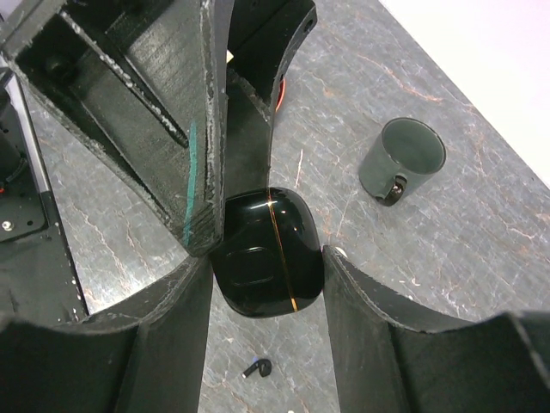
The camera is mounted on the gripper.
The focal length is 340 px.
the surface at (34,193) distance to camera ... 39.7 cm
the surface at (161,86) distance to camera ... 10.5 cm
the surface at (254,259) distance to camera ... 12.7 cm
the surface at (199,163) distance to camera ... 10.6 cm
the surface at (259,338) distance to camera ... 37.7 cm
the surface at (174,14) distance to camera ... 10.2 cm
